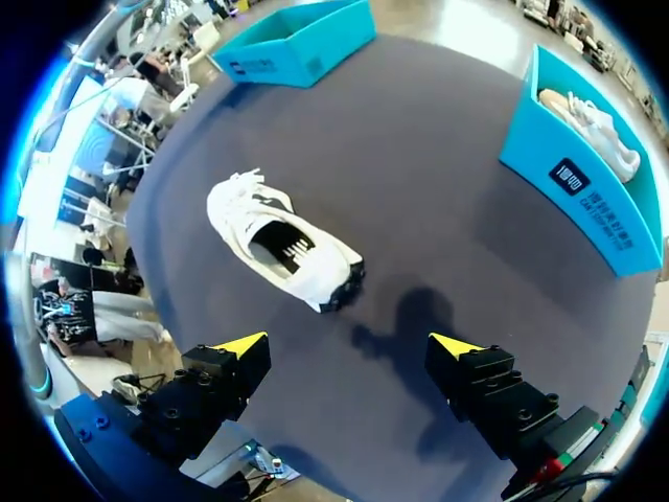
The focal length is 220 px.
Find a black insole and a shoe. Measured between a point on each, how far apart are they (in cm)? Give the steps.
Black insole: pixel (277, 235), depth ≈ 28.2 cm
Shoe: pixel (305, 276), depth ≈ 18.9 cm
Gap across the image ≈ 7.3 cm
Depth gap = 28.2 − 18.9 = 9.3 cm
Straight-line distance = √(gap across the image² + depth gap²) = √(7.3² + 9.3²) = 11.8 cm
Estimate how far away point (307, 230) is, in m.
0.23
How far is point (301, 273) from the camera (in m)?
0.19
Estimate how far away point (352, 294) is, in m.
0.29
